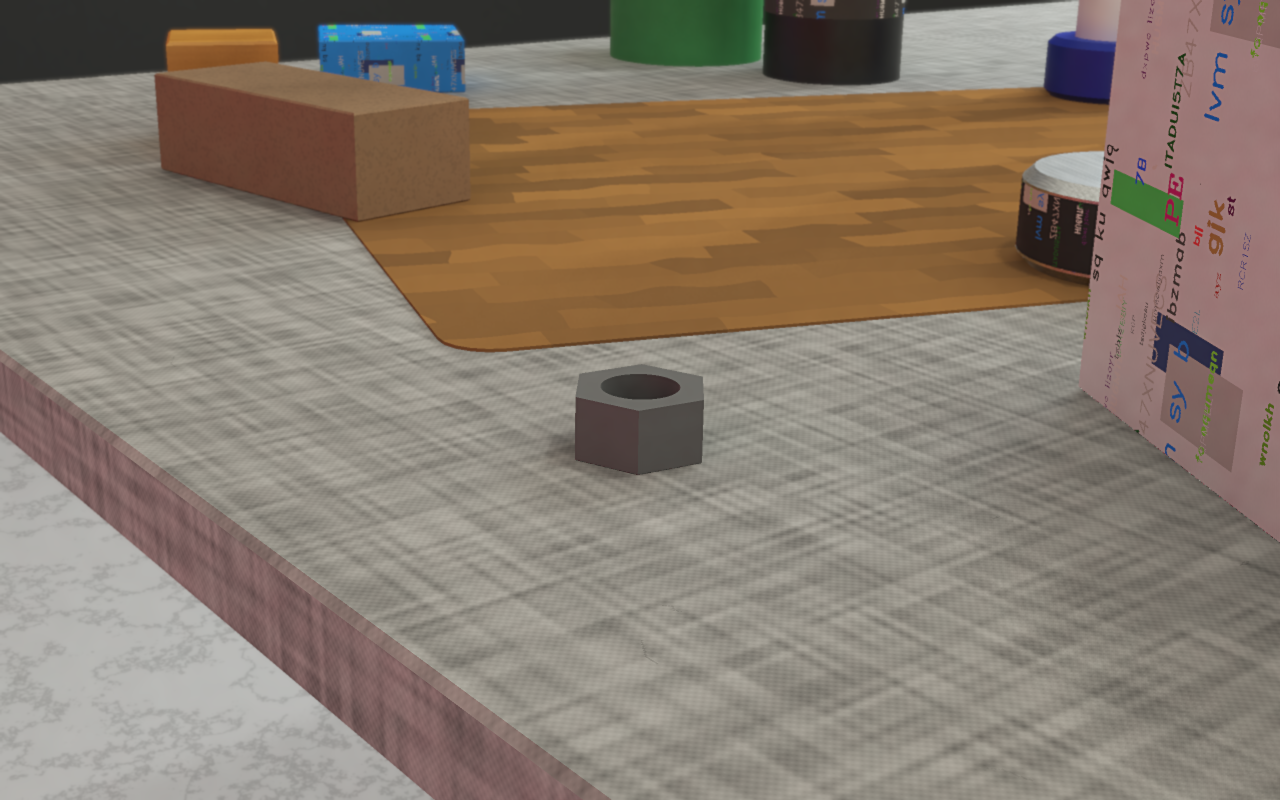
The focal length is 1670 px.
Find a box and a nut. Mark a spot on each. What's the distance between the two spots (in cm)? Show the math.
Box: at (315, 138), depth ≈ 66.3 cm
Nut: at (639, 423), depth ≈ 40.7 cm
Difference in the image plane ≈ 16.9 cm
Depth difference = 66.3 − 40.7 = 25.6 cm
Distance = √(difference in the image plane² + depth difference²) = √(16.9² + 25.6²) = 30.7 cm
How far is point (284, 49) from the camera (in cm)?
389.3
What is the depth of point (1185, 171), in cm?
41.4
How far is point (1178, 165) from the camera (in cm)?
41.8
